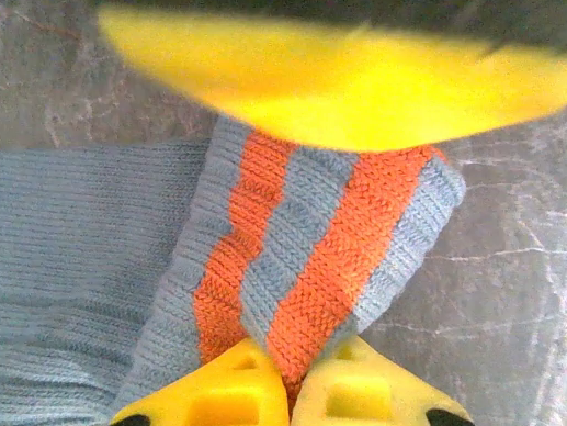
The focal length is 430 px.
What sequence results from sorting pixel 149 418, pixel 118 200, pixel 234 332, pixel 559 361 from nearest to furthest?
1. pixel 149 418
2. pixel 234 332
3. pixel 559 361
4. pixel 118 200

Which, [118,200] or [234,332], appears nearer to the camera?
[234,332]

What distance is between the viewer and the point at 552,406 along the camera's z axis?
106 millimetres

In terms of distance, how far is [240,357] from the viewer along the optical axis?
3.20 inches

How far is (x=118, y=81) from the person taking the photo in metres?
0.138

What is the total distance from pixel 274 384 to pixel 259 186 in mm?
36

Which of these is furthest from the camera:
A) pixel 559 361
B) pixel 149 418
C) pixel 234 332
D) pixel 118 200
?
pixel 118 200

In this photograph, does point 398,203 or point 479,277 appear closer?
point 398,203

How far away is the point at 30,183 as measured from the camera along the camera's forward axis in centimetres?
13.3

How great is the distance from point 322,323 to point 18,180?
111 mm

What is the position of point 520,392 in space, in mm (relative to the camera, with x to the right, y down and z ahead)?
(60, 45, 108)

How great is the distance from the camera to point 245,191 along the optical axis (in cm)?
8.6

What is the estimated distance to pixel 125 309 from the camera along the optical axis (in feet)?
0.389

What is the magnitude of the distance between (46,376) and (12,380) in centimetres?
1.0

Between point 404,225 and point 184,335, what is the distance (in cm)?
4.8

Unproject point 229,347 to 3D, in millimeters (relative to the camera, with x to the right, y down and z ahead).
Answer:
(-11, 27, 87)

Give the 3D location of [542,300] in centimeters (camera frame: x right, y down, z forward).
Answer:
(6.7, 2.3, 11.0)

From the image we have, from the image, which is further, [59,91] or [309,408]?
[59,91]

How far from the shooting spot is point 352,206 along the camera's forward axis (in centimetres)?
7.5

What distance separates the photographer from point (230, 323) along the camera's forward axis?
0.085 metres

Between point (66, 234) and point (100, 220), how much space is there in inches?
0.44

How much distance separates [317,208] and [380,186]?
12 mm

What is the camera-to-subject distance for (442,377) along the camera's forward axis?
111 millimetres
